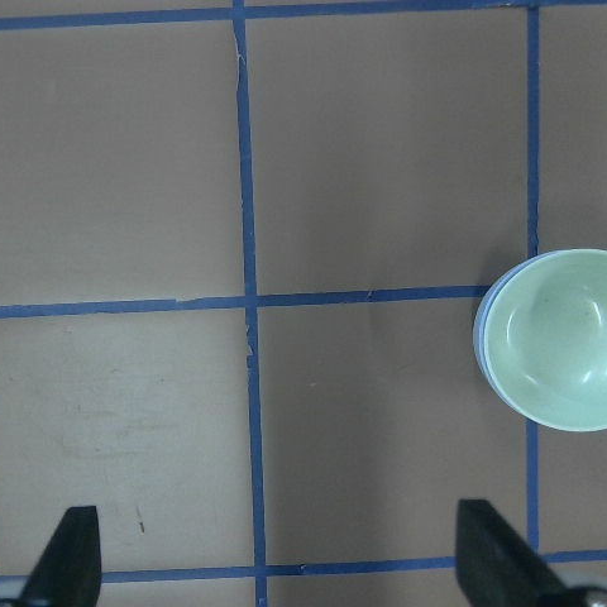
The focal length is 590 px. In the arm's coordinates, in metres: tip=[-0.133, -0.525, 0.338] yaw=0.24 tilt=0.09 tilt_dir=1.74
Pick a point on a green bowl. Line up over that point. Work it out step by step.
Green bowl: pixel (551, 321)
Spot straight below the gripper: (244, 362)
Error right in the picture ≈ 0.258 m
Error up in the picture ≈ 0.032 m
Picture right, in the arm's axes = (cos(yaw), sin(yaw)) = (cos(0.24), sin(0.24)) = (0.971, 0.238)
Picture up, in the arm's axes = (-sin(yaw), cos(yaw)) = (-0.238, 0.971)
Move = error right · picture right + error up · picture up = 0.258 · (0.971, 0.238) + 0.032 · (-0.238, 0.971) = (0.243, 0.092) m
Target = tip + move = (-0.133, -0.525) + (0.243, 0.092) = (0.110, -0.433) m
Distance to move = √(0.243² + 0.092²) = 0.260 m
Lined up to begin with (within 0.02 m)? 0.260 ≥ 0.02, so no
